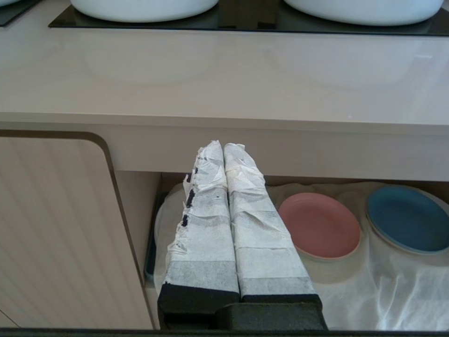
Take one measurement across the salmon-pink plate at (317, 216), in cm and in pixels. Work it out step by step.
True span ≈ 18.2 cm
Edges: (306, 192), (338, 258)
Apparent span = √((338 - 306)² + (258 - 192)²) = 73 px
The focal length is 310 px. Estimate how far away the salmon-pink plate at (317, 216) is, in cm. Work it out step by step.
Distance from the camera = focal length × true span / apparent span = 310 × 18.2 / 73 = 77.3 cm
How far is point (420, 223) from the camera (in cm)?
73.8
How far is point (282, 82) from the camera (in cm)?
41.9
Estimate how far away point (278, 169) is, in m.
0.42
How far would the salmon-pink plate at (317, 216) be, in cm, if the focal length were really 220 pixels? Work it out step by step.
Distance from the camera = focal length × true span / apparent span = 220 × 18.2 / 73 = 54.8 cm
